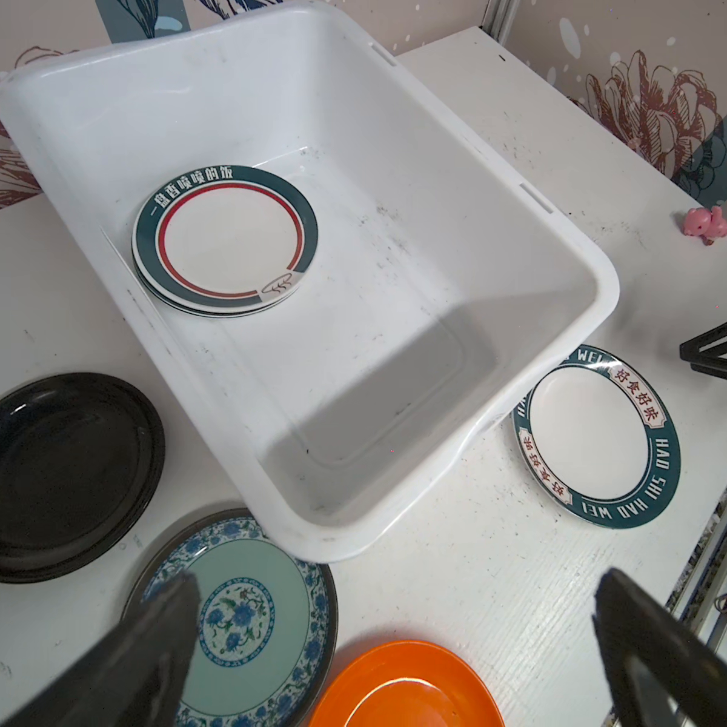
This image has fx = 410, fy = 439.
Lateral shift needed to align the end effector with the round ringed plate seen at column 226, row 240 in cm? Roughly is fine. Leave out the unit. Use signs: + is right. -> -17
Tell me whether the jaws would still fall short of the glossy black round plate seen at column 49, row 474 once pushed 8 cm along their axis. True or false? -> true
In this picture, the glossy black round plate seen at column 49, row 474 is left of the gripper or right? -> left
Question for the scene: gripper goes 50 cm ahead in its facing direction — is the round ringed plate seen at column 226, row 240 still beyond it? True or false? -> false
